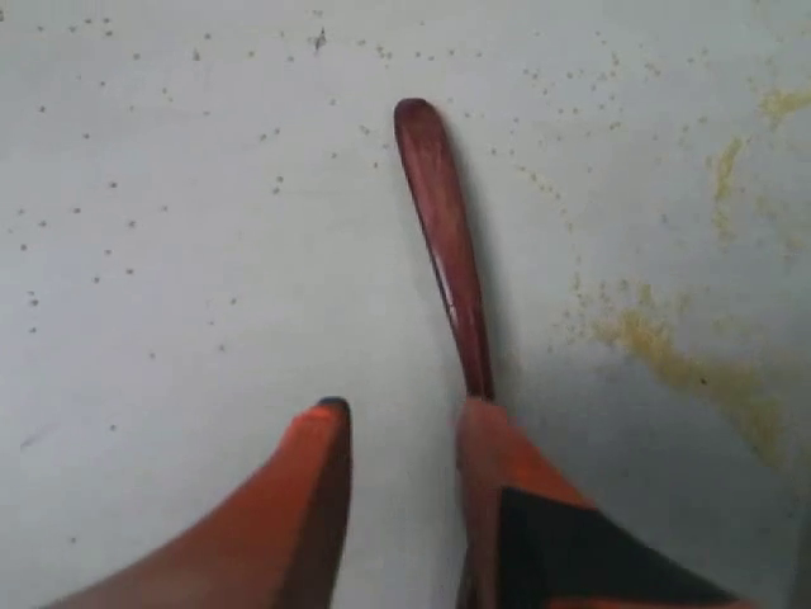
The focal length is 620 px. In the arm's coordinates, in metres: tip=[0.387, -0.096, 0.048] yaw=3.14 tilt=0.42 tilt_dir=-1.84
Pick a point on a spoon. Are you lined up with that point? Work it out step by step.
Spoon: at (444, 229)
Where the gripper would land: (386, 398)
Offset right in the image ≈ 0.015 m
Offset up in the image ≈ 0.048 m
Image right, in the arm's axes = (cos(yaw), sin(yaw)) = (cos(3.14), sin(3.14)) = (-1.000, 0.002)
Image up, in the arm's axes = (-sin(yaw), cos(yaw)) = (-0.002, -1.000)
Move = offset right * image right + offset up * image up = 0.015 * (-1.000, 0.002) + 0.048 * (-0.002, -1.000) = (-0.015, -0.048) m
Goal = tip + move = (0.387, -0.096) + (-0.015, -0.048) = (0.372, -0.144) m
Distance to move = sqrt((-0.015)^2 + (-0.048)^2) = 0.050 m
Lined up (within 0.02 m)? 0.050 >= 0.02, so no
